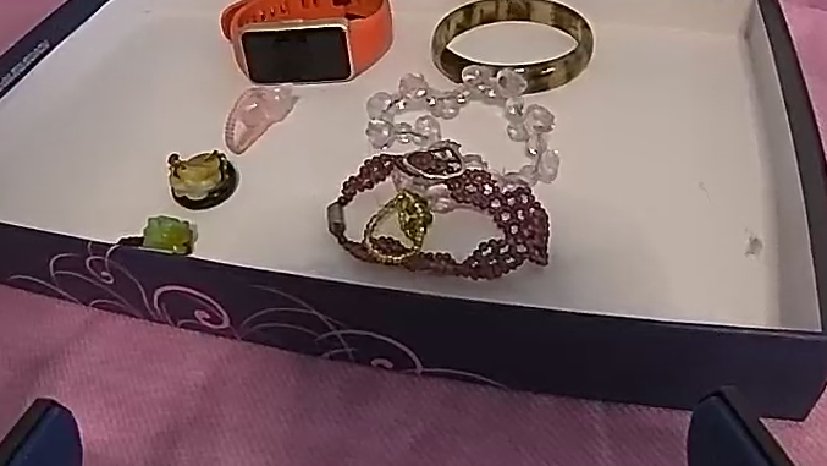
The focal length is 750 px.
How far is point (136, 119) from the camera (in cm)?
28.2
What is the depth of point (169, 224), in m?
0.217
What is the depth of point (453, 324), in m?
0.160
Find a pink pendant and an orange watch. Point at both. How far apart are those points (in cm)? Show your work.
Pink pendant: pixel (257, 108), depth: about 26.6 cm
Orange watch: pixel (312, 31), depth: about 27.0 cm
Offset in the image plane: about 3.5 cm
Depth offset = 27.0 - 26.6 = 0.4 cm
Straight-line distance = sqrt(offset in the image plane^2 + depth offset^2) = sqrt(3.5^2 + 0.4^2) = 3.5 cm
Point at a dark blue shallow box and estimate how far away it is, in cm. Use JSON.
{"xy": [698, 274], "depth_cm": 18.9}
